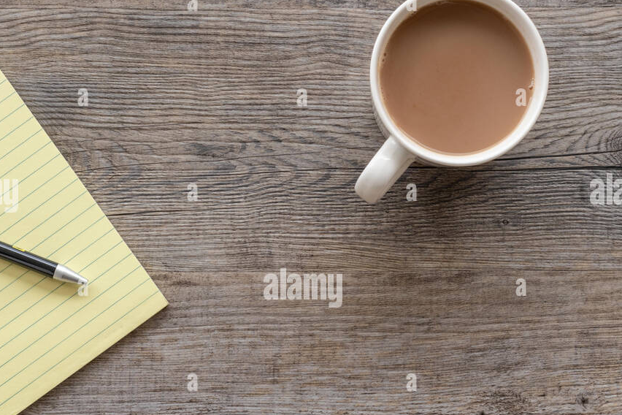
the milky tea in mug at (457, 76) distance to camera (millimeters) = 464
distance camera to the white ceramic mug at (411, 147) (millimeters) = 451
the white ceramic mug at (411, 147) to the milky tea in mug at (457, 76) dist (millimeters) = 51
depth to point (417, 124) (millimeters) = 464
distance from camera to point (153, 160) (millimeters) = 513
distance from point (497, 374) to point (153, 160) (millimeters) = 243
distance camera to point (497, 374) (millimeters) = 520
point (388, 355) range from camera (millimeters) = 520
